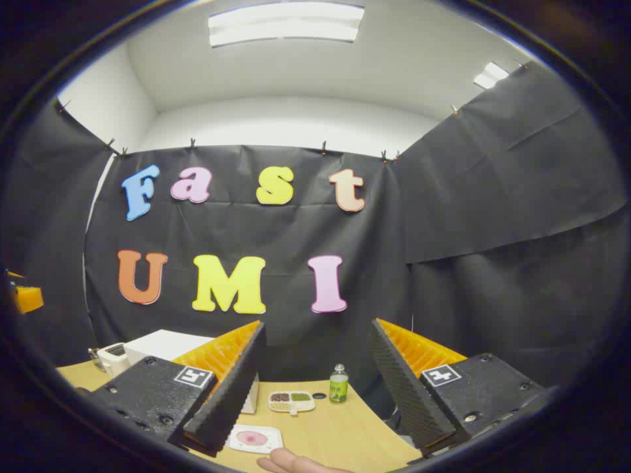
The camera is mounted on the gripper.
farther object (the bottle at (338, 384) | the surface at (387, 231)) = surface at (387, 231)
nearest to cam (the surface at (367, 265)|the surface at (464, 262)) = surface at (464, 262)
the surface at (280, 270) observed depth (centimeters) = 88
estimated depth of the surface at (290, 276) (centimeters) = 88
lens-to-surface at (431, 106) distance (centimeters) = 165
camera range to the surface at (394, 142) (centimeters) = 159
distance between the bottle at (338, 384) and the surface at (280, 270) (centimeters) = 58
